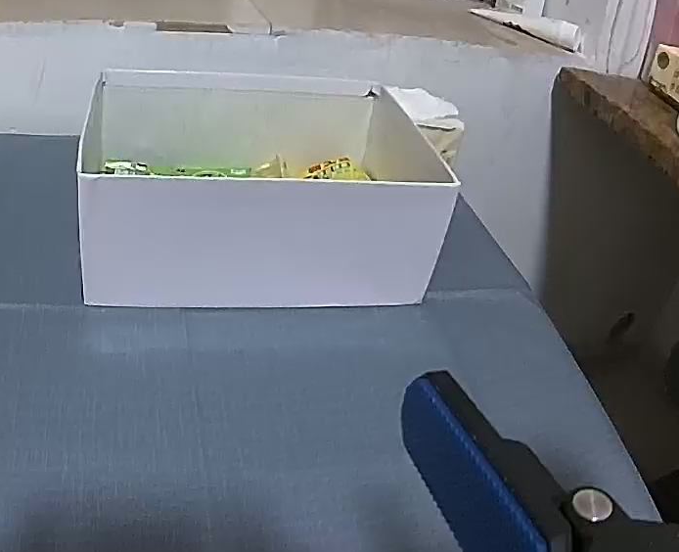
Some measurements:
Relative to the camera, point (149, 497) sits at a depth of 333 millimeters.
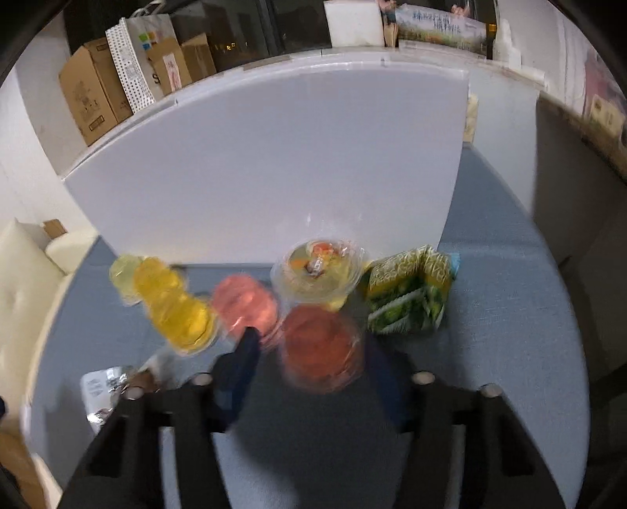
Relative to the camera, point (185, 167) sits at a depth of 106 millimeters.
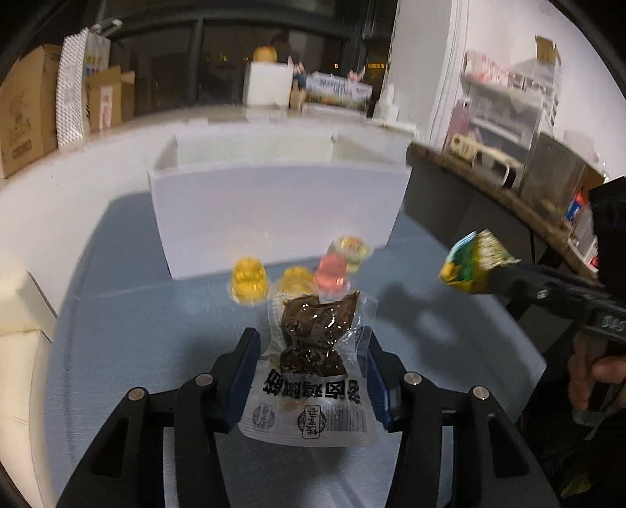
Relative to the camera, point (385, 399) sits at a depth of 71 millimeters.
